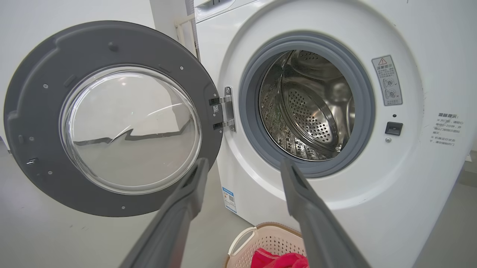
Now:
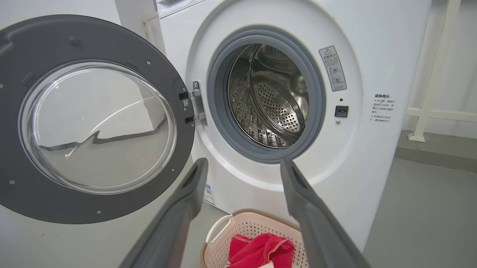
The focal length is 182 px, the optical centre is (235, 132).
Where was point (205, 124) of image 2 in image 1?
[233, 131]
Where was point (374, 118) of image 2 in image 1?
[435, 140]
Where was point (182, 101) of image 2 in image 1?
[211, 107]
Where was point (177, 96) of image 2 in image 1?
[208, 102]
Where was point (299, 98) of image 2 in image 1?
[333, 107]
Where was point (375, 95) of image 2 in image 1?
[439, 114]
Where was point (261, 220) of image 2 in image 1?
[286, 235]
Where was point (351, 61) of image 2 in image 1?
[411, 73]
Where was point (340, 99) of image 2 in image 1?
[393, 115]
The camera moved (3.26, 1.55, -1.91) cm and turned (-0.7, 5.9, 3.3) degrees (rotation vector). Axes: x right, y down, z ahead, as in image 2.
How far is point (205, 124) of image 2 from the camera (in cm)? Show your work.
Same point in image 1: (233, 131)
Lens distortion: small
Without the rotation = (233, 131) rotated by (0.7, -5.9, -3.3) degrees = (214, 129)
Shift in x = 214 − 205 = 9 px, too small to triangulate
Depth by eye ≈ 60.1 cm
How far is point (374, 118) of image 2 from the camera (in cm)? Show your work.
Same point in image 1: (435, 140)
Lens distortion: too large to triangulate
Depth by eye ≈ 30.4 cm
